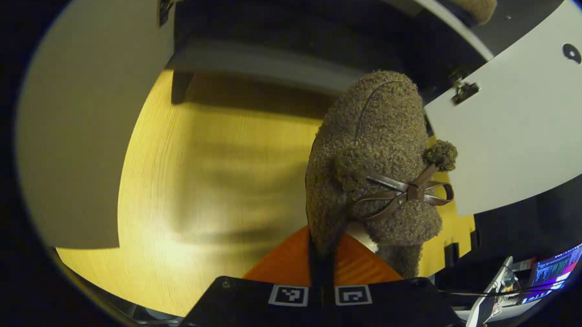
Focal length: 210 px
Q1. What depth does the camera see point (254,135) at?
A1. 34.4 centimeters

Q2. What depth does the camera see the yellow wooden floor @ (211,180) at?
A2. 29.5 centimeters

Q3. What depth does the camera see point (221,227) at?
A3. 27.7 centimeters

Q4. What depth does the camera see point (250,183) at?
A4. 31.4 centimeters

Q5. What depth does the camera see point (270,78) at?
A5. 26.5 centimeters

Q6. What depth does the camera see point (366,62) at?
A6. 34.0 centimeters

